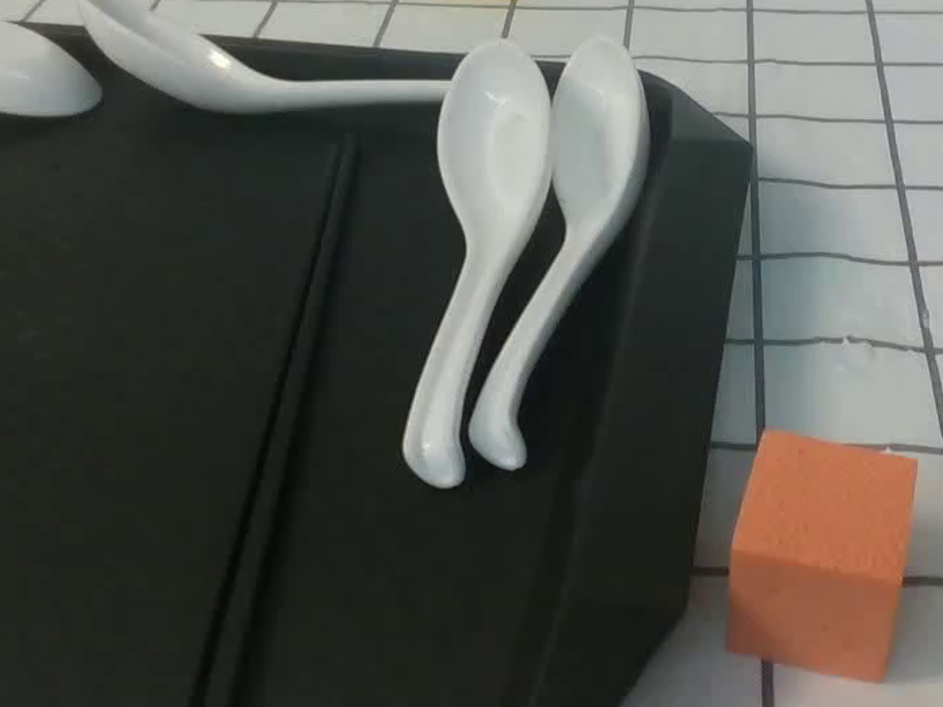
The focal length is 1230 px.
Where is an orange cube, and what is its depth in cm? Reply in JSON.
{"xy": [819, 547], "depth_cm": 24.2}
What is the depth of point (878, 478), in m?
0.25
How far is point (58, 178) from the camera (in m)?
0.40
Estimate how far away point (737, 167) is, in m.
0.35
